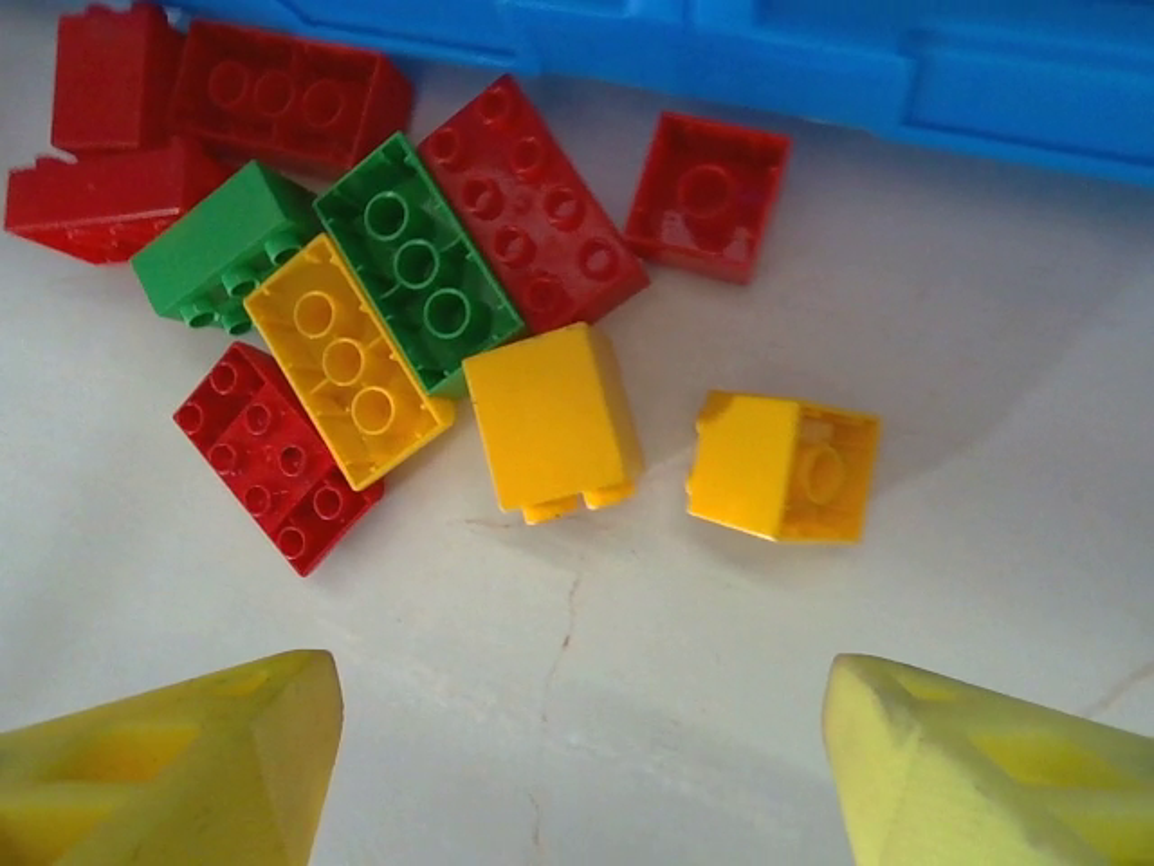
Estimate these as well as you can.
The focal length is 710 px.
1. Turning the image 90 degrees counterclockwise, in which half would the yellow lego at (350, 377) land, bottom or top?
bottom
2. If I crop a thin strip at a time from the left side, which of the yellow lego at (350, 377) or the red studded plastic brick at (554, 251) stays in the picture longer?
the red studded plastic brick
